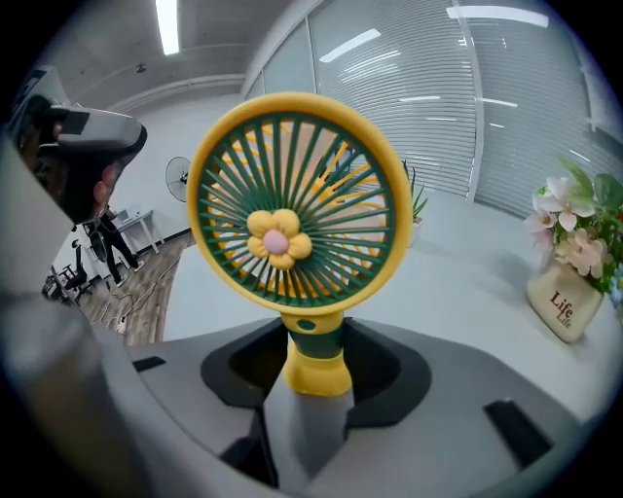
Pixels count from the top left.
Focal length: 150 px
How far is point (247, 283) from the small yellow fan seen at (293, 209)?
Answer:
Approximately 4.8 cm
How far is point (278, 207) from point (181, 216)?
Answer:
Approximately 340.0 cm
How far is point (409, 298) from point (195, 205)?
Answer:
Approximately 20.2 cm
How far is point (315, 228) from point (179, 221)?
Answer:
Approximately 344.4 cm
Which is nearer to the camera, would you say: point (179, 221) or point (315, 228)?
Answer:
Point (315, 228)
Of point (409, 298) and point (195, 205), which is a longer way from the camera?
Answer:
Point (409, 298)
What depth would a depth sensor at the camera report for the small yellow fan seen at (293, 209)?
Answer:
Approximately 6.6 cm
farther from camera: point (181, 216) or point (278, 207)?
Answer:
Point (181, 216)
